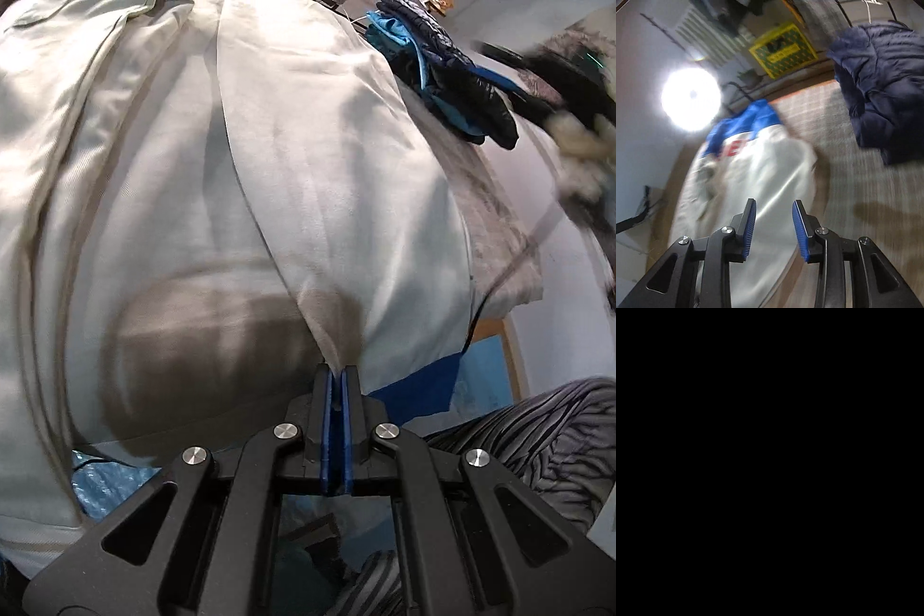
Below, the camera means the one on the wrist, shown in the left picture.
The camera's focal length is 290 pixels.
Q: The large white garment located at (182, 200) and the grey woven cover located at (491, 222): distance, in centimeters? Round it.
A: Straight line: 38 cm.
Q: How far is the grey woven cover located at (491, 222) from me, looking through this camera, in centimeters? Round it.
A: The depth is 33 cm.
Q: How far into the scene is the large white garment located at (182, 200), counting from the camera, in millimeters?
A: I'd estimate 107 mm.
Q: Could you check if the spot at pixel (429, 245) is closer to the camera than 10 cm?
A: No
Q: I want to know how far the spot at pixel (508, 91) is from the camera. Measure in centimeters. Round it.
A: It's about 16 cm away.
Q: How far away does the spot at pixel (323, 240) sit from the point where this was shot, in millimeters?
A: About 133 mm from the camera.
